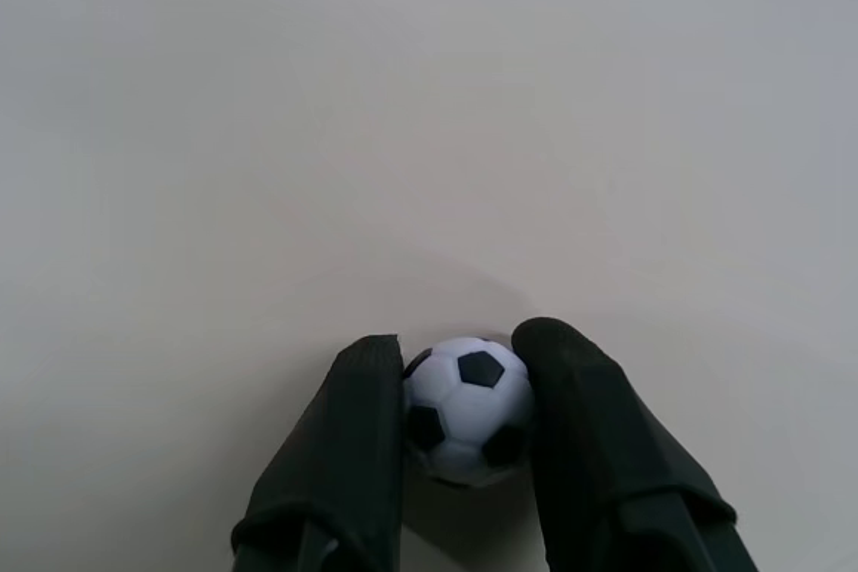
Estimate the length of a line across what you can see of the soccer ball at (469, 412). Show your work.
Real span ≈ 2.1 cm
Edge pixels: (469, 337), (469, 486)
Span in the image = 486 − 337 = 149 px
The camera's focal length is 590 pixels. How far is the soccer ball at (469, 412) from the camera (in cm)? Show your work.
Distance = focal length × real span / span in the image = 590 × 2.1 / 149 = 8.3 cm
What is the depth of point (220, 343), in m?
0.100
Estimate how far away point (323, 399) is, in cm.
7.0
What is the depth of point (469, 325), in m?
0.103
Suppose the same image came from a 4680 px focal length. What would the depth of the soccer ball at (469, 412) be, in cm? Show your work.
Distance = focal length × real span / span in the image = 4680 × 2.1 / 149 = 66.0 cm
